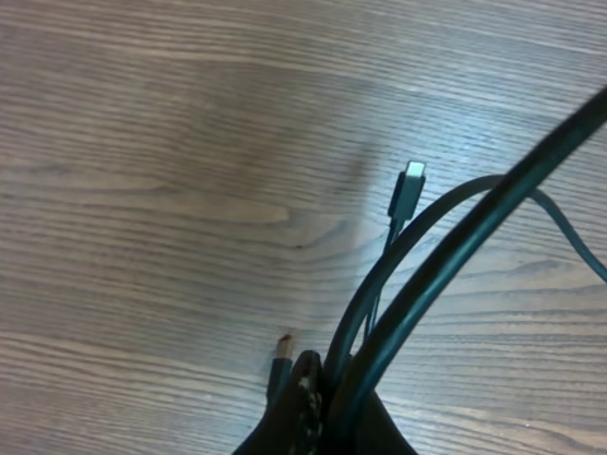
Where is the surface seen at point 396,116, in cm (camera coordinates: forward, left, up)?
(26.3, -6.1, 7.2)

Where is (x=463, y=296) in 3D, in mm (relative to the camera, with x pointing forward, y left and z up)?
(279, -112, -48)

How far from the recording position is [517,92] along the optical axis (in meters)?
0.25

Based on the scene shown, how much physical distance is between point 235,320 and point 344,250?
0.09 meters

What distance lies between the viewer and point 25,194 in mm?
293

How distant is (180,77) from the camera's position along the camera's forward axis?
0.27 m

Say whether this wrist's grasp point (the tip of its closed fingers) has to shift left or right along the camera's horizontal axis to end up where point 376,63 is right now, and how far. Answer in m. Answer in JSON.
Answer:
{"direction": "right", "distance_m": 0.041}

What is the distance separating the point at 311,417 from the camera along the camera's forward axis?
0.07 metres

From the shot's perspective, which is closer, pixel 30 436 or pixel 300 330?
pixel 300 330

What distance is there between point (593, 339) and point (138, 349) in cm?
32.6

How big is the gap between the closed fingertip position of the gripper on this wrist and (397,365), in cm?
21.5

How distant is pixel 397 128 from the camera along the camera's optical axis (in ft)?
0.87

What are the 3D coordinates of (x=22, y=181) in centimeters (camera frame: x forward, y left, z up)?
(29.1, 19.0, 3.1)

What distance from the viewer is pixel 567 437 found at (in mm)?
289

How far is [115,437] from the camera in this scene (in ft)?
1.04

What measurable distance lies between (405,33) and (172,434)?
32.7cm

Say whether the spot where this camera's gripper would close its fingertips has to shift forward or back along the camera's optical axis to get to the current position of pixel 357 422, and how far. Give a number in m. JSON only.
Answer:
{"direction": "back", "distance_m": 0.033}

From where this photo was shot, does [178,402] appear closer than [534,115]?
No

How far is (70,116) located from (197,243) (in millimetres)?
117

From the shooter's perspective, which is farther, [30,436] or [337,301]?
[30,436]

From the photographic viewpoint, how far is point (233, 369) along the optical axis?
0.30m

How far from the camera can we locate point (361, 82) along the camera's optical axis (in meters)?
0.26

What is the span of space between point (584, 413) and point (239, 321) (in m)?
0.26

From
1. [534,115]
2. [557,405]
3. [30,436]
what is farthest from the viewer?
[30,436]

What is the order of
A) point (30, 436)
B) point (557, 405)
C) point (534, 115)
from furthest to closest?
point (30, 436), point (557, 405), point (534, 115)

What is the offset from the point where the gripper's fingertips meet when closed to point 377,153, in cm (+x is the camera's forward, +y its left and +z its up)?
(17.3, -4.3, 8.3)

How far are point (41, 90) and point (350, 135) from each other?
205 millimetres
